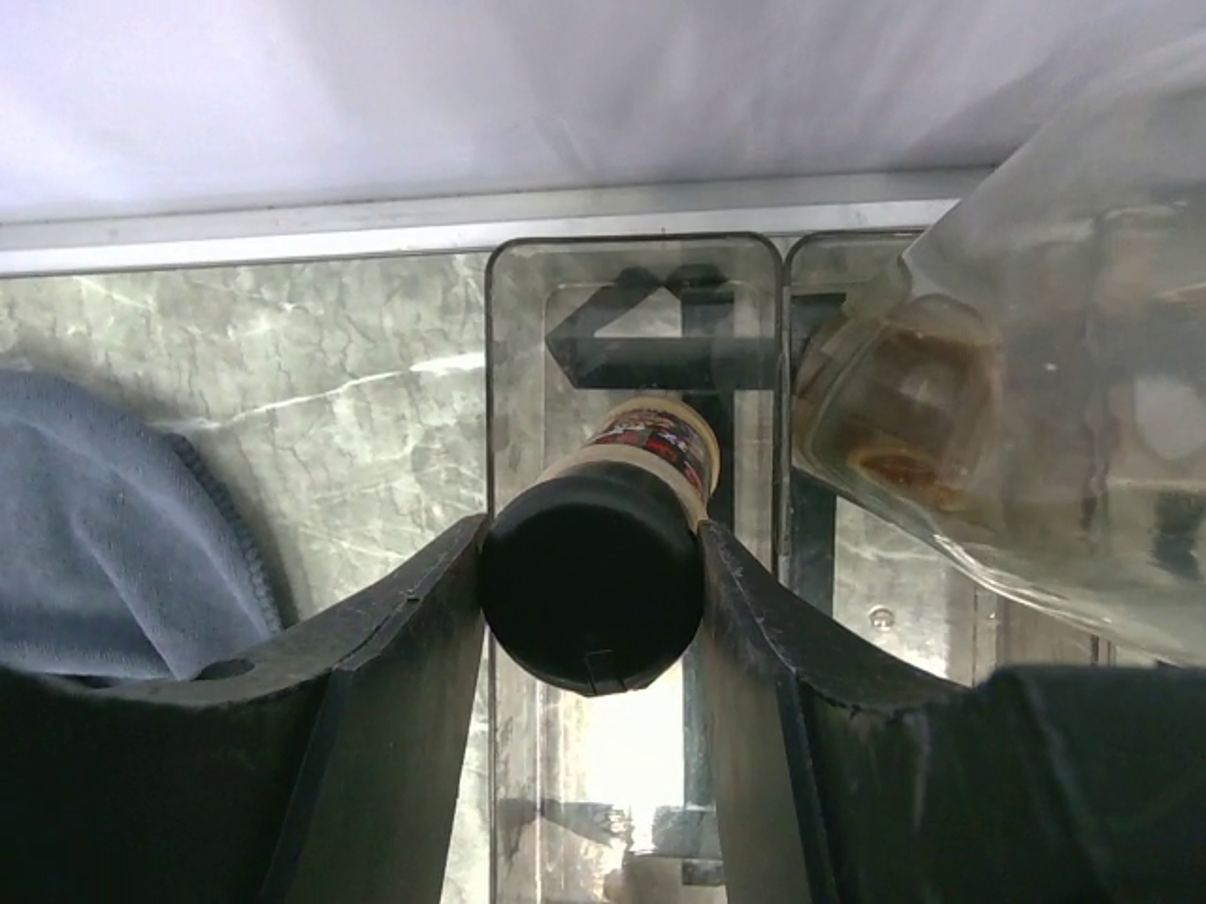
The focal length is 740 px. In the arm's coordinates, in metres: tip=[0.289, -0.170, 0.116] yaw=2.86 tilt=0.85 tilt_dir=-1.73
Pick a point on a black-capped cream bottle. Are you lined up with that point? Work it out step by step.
Black-capped cream bottle: at (600, 567)
Going straight down, the gripper lands at: (591, 540)
Gap right in the image ~ 0.006 m
Gap up in the image ~ -0.001 m
Image right, in the arm's axes = (cos(yaw), sin(yaw)) = (cos(2.86), sin(2.86)) = (-0.961, 0.278)
Image up, in the arm's axes = (-sin(yaw), cos(yaw)) = (-0.278, -0.961)
Move = gap right * image right + gap up * image up = 0.006 * (-0.961, 0.278) + (-0.001) * (-0.278, -0.961) = (-0.005, 0.003) m
New position = tip + move = (0.289, -0.170) + (-0.005, 0.003) = (0.284, -0.167) m
Length of the move = sqrt((-0.005)**2 + 0.003**2) = 0.006 m
Lined up (within 0.02 m)? 0.006 < 0.02, so yes
